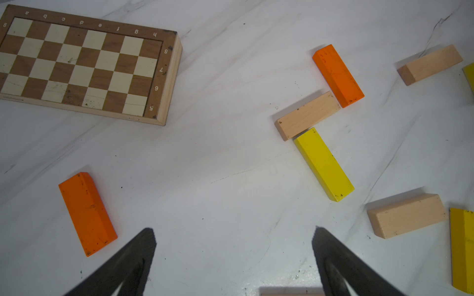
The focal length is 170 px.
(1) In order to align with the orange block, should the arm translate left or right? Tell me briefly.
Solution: Relative to the gripper, the orange block is on the left.
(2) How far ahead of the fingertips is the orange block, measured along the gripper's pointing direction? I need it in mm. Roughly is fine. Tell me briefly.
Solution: The approach depth from the fingertips to the orange block is about 78 millimeters.
